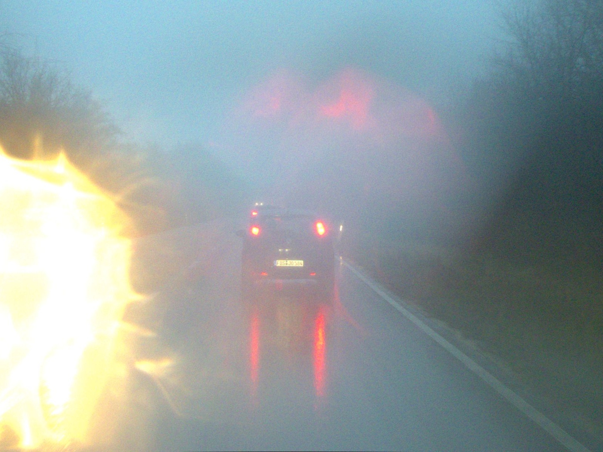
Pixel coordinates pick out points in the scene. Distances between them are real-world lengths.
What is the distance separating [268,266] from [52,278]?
3.80 metres

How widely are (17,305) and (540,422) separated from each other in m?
14.7

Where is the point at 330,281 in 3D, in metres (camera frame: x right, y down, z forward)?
(0.50, 0.94, 22.06)

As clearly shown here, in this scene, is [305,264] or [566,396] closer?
[566,396]

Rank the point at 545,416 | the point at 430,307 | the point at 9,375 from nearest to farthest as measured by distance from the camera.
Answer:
the point at 545,416, the point at 9,375, the point at 430,307

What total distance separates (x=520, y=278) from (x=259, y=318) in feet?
17.5

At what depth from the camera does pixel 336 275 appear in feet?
72.2

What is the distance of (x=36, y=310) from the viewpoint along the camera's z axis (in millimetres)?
22427

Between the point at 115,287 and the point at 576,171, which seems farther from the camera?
the point at 576,171

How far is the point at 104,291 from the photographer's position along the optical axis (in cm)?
2252

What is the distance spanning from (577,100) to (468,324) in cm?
1663

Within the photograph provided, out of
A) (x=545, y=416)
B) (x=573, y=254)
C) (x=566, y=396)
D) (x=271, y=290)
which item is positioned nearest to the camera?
(x=545, y=416)

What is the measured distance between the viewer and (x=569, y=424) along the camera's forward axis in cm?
915

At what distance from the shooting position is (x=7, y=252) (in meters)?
22.5

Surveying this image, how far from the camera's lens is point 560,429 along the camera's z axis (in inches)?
356

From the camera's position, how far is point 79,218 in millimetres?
22658

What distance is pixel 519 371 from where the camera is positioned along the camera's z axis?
12.0 m

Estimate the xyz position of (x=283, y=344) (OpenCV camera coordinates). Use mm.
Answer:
(-301, 2001, 21994)

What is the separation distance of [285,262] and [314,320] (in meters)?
1.10

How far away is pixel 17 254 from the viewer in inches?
895

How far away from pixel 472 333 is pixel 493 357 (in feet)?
6.56

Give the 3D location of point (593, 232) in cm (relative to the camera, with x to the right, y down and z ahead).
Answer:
(633, 13, 2812)
